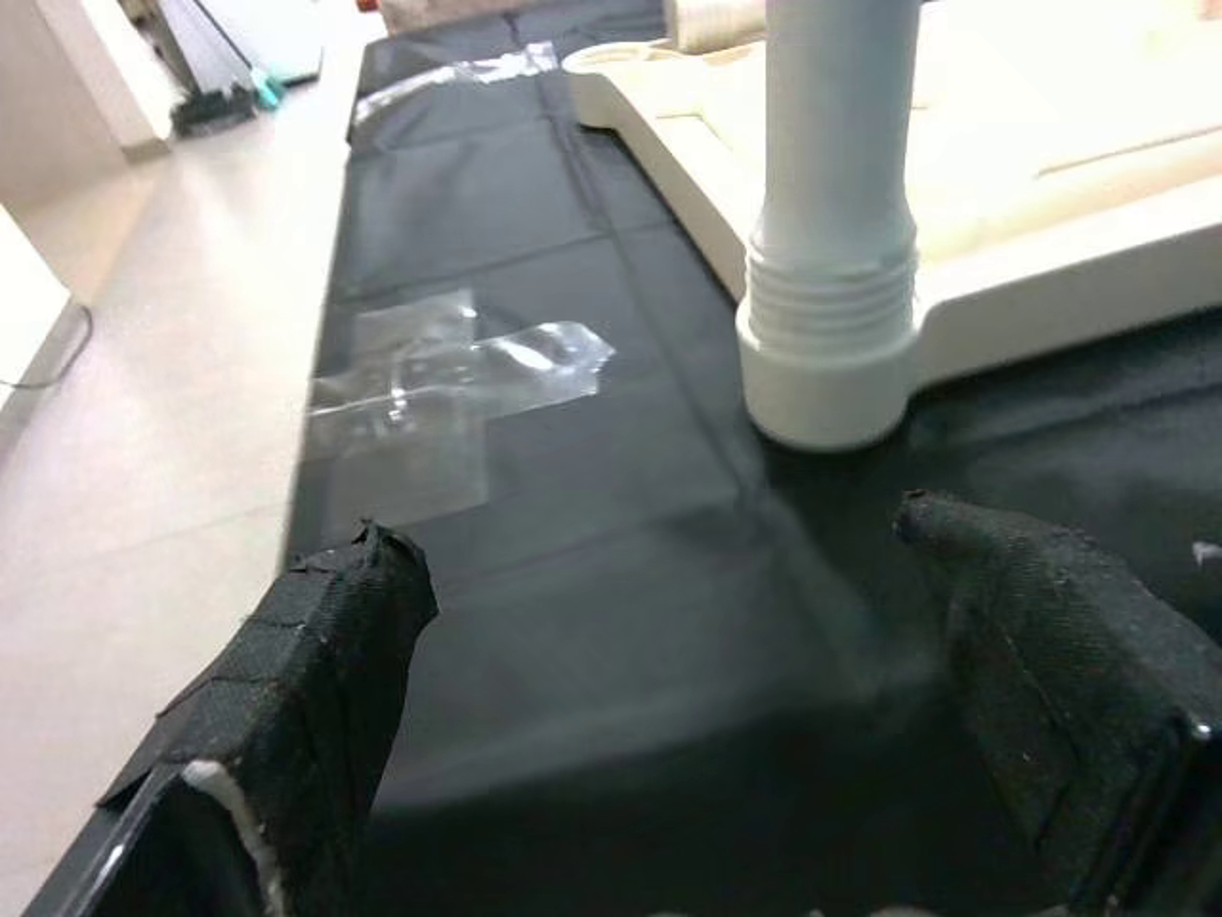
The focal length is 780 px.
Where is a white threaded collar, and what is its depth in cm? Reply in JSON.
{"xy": [821, 287], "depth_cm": 21.8}
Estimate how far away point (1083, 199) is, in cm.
27.2
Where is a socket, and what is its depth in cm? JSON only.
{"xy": [821, 384], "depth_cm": 23.0}
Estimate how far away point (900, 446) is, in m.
0.241
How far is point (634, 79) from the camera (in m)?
0.478
